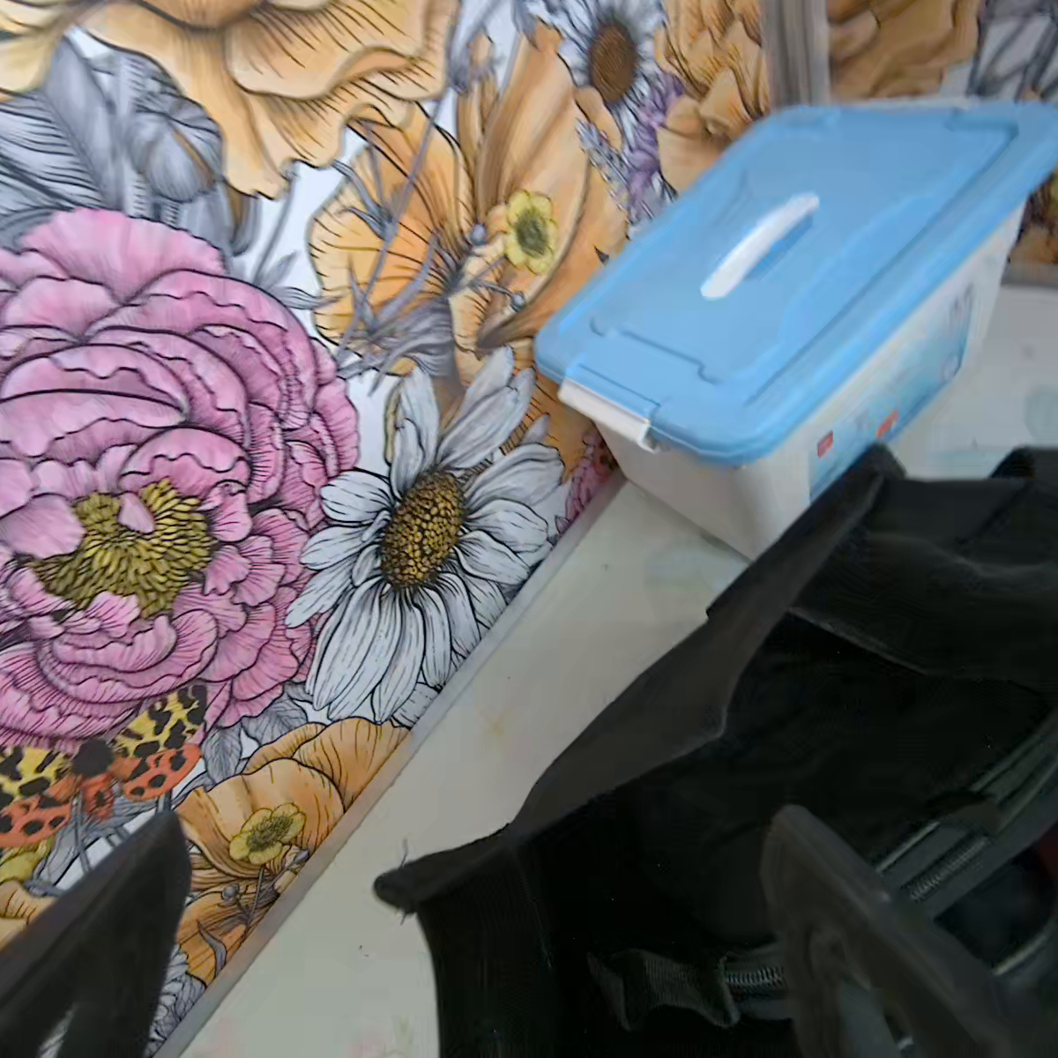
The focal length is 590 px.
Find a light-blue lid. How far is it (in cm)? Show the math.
Location: (899, 185)
Opposite edges: (632, 414), (956, 103)
Span in pixels = √((956 - 632)² + (414 - 103)²) = 449 px
Actual span ≈ 33.2 cm
Depth = focal length × actual span / span in pixels = 590 × 33.2 / 449 = 43.6 cm
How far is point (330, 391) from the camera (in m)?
0.44
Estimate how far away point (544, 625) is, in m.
0.58
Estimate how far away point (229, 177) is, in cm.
35.5
